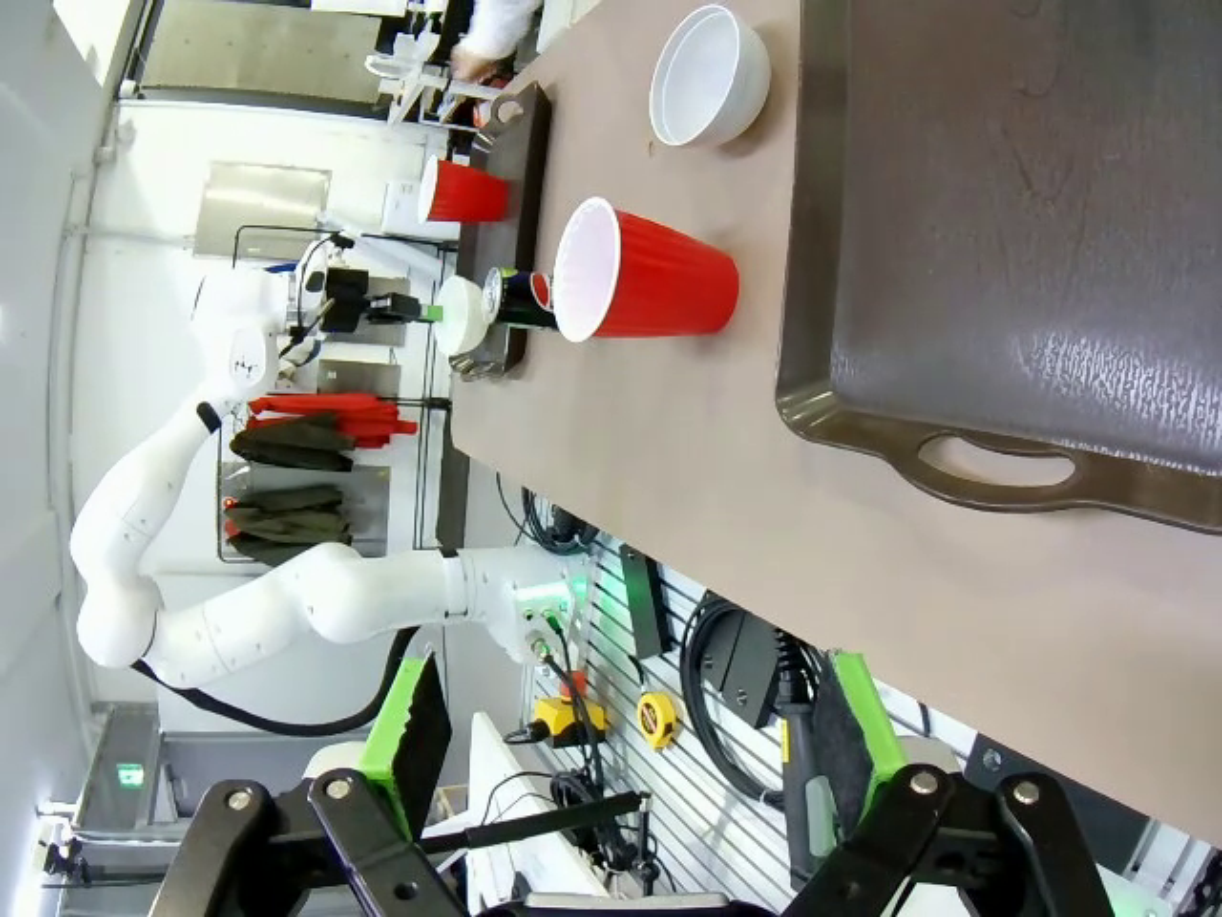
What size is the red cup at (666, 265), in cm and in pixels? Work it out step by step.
Real span ≈ 12.5 cm
Edges: (557, 271), (732, 262)
Apparent span = √((732 - 557)² + (271 - 262)²) = 175 px
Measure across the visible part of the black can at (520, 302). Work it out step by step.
Real span ≈ 4.8 cm
Edges: (518, 324), (524, 271)
Apparent span = √((524 - 518)² + (324 - 271)²) = 53 px
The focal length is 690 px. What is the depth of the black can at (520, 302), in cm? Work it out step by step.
Depth = focal length · real span / apparent span = 690 · 4.8 / 53 = 62.5 cm
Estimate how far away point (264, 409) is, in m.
3.589
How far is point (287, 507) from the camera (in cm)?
390.3
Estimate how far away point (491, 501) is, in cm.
365.3
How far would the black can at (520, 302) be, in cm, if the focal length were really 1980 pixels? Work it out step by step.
Depth = focal length · real span / apparent span = 1980 · 4.8 / 53 = 179.3 cm
